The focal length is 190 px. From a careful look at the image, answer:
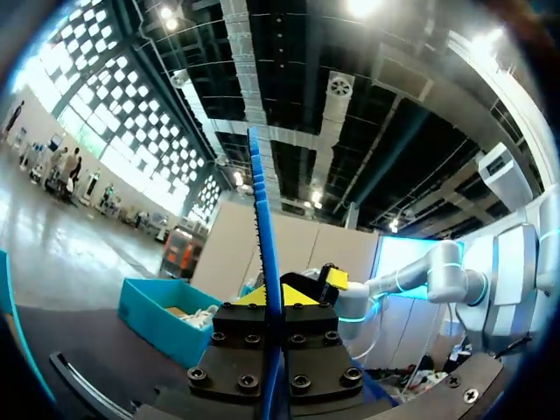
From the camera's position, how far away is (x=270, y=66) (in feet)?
14.34

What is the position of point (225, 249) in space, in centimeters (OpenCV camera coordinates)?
(-78.7, 52.3, 263.5)

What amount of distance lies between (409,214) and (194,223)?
8.43m

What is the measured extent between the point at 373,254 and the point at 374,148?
479.8 cm

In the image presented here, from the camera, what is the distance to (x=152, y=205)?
249.12 inches

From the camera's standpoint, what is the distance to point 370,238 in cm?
214.7

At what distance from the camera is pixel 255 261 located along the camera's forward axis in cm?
248.4

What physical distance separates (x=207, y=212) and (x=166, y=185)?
2.38 metres

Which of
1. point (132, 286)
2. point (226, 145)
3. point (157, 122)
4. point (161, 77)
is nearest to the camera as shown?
point (132, 286)

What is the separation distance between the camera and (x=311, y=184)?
26.151 feet

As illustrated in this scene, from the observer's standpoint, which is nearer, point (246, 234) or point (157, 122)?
point (246, 234)

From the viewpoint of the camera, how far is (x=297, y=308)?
8.3 cm

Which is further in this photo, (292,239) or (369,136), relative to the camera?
(369,136)

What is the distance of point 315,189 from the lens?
808.6 centimetres

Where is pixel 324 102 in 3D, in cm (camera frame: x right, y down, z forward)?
(143.4, -350.4, 492.3)

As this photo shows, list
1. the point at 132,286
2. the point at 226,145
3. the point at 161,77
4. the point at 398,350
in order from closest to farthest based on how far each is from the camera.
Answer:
the point at 132,286
the point at 398,350
the point at 161,77
the point at 226,145

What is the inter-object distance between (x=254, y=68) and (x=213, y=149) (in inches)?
178.72

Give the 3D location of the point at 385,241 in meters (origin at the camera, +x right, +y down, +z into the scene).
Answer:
(1.267, 0.325, 1.917)

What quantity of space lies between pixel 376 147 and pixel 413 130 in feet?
5.62

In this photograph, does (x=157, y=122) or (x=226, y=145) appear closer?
(x=157, y=122)

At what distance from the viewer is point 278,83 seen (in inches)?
191.42

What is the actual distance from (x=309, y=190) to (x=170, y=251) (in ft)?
21.33

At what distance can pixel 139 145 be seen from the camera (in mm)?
5081
